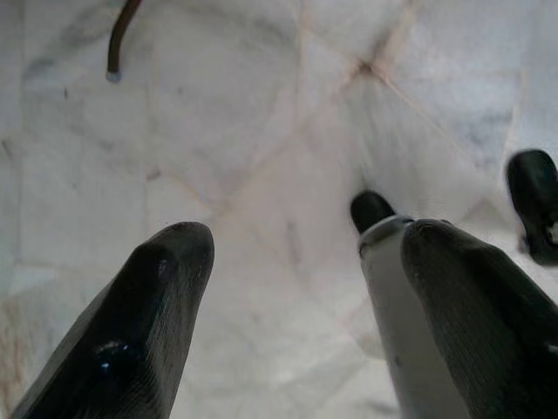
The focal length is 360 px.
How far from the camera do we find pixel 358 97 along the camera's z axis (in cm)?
63.6

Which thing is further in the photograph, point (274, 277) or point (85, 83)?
point (85, 83)

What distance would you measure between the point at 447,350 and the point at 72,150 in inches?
35.38

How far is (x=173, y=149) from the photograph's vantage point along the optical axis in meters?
0.701

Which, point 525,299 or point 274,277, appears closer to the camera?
point 525,299

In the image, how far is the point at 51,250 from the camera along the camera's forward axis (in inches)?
32.10

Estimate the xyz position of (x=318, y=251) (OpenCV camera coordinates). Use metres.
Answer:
(0.068, 0.079, 0.654)

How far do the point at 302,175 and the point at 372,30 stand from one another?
0.287 metres

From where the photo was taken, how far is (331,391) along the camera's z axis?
0.667 metres

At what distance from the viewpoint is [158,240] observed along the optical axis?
0.079 m

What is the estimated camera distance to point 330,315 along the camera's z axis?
2.158 ft

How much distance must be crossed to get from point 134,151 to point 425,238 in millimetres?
737

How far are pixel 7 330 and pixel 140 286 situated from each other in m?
1.025

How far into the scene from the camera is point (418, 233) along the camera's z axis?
9.6 cm

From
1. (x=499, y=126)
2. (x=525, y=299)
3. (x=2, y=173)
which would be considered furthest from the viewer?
(x=2, y=173)

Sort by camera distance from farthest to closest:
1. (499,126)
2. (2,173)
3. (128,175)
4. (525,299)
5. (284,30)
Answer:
(2,173) > (128,175) > (284,30) > (499,126) > (525,299)

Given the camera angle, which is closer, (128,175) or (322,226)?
(322,226)

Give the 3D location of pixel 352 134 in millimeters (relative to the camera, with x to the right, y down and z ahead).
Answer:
(127, -133, 638)

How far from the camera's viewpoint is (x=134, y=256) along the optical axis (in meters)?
0.073

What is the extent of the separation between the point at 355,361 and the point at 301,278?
0.184 meters

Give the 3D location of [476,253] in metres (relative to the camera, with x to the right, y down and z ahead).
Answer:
(0.041, 0.009, 0.074)

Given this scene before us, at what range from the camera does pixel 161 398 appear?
6.7 cm

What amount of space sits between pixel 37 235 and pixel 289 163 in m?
0.624
